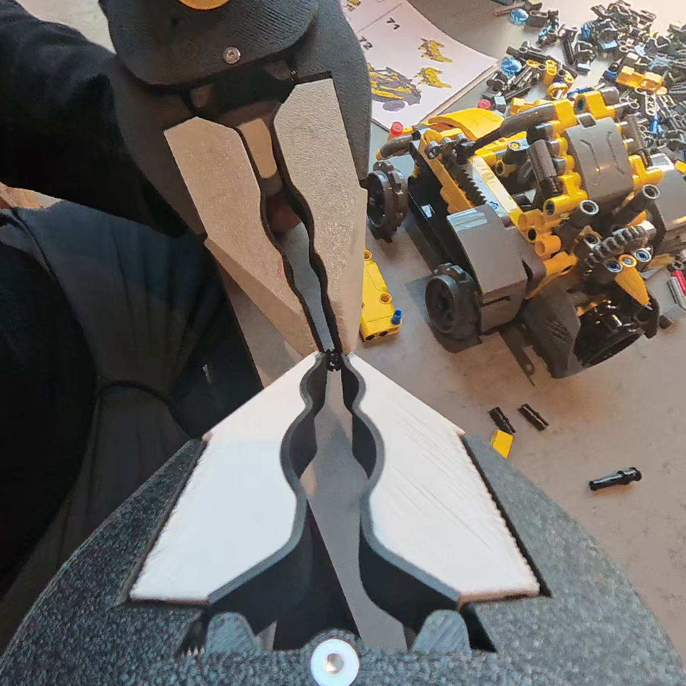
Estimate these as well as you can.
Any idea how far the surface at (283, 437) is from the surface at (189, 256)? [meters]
0.377m
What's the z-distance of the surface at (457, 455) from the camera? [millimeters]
89mm
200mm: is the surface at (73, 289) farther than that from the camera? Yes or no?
yes
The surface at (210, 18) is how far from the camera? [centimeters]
16.1cm
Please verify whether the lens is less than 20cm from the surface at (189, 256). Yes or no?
no
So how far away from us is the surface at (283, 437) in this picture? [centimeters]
9.3cm
